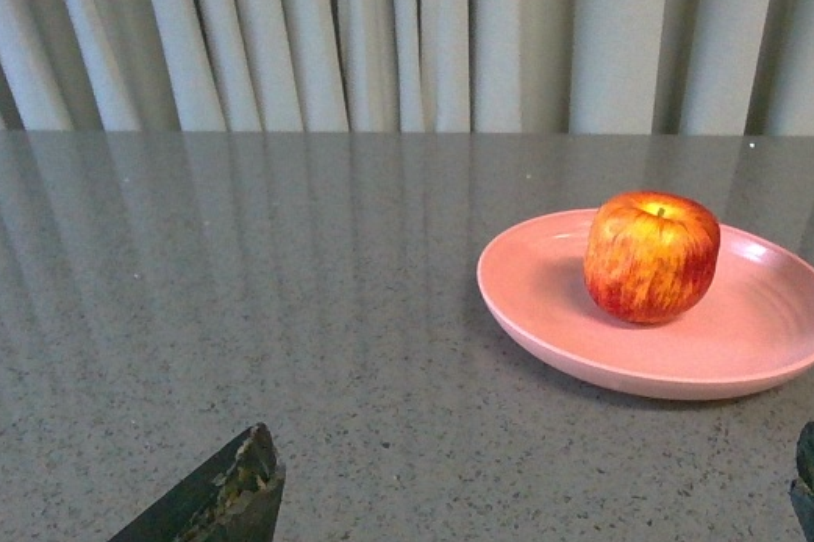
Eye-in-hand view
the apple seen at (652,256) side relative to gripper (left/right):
Right
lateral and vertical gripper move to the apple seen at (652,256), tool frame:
0.082 m to the right; 0.065 m down
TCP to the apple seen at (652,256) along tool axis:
0.199 m
